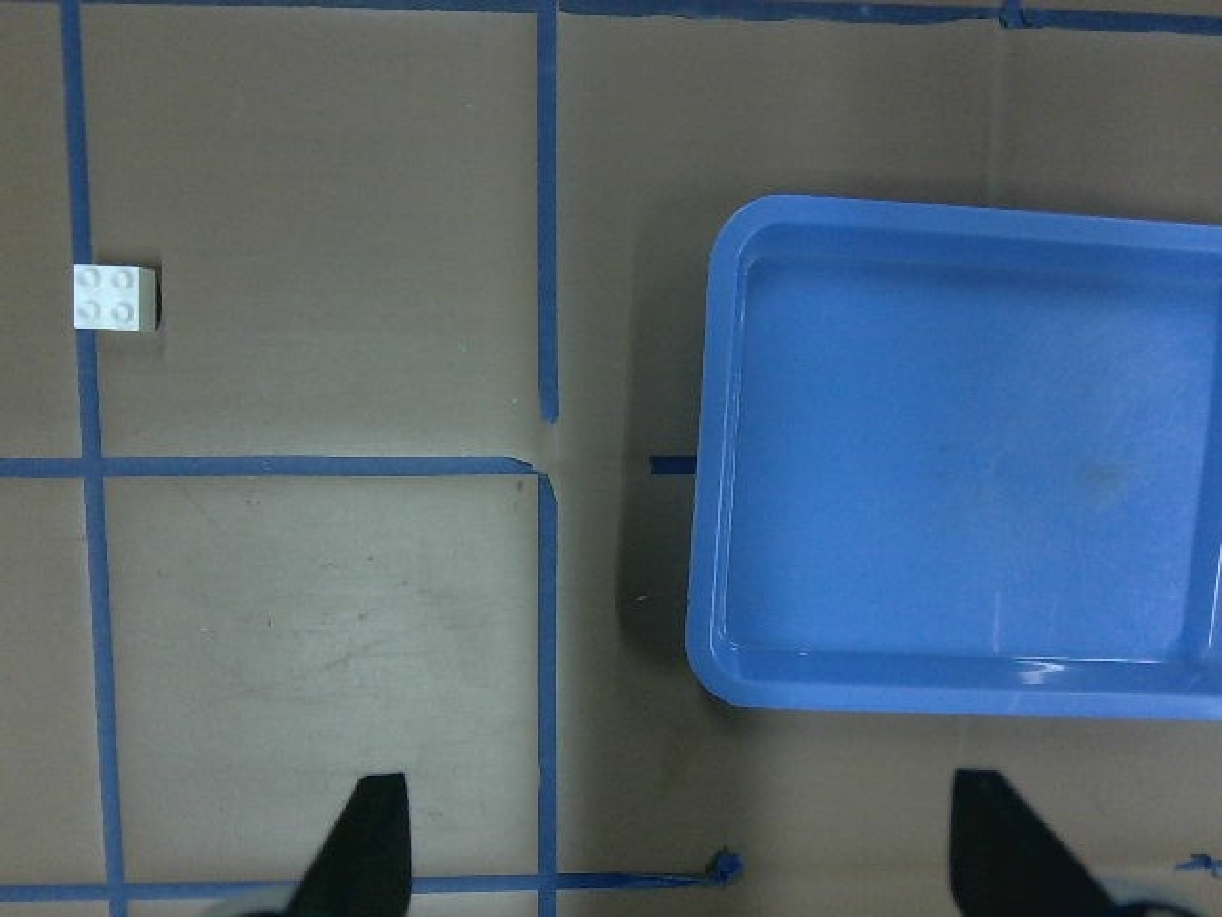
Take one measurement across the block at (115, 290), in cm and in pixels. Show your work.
True size ≈ 3.2 cm
Opposite edges: (115, 266), (115, 329)
Apparent size = 329 - 266 = 63 px
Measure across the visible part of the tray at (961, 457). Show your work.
True size ≈ 26.4 cm
Opposite edges: (953, 711), (968, 208)
Apparent size = sqrt((968 - 953)^2 + (711 - 208)^2) = 503 px
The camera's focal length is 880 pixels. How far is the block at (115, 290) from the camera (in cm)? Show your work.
Distance = focal length * true size / apparent size = 880 * 3.2 / 63 = 44.7 cm
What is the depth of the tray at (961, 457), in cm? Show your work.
Distance = focal length * true size / apparent size = 880 * 26.4 / 503 = 46.2 cm
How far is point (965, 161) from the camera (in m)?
0.48
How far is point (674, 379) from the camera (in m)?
0.48
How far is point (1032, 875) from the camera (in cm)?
11.7
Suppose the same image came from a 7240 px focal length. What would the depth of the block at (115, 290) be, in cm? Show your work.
Distance = focal length * true size / apparent size = 7240 * 3.2 / 63 = 367.7 cm
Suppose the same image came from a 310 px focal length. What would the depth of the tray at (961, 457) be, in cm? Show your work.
Distance = focal length * true size / apparent size = 310 * 26.4 / 503 = 16.3 cm
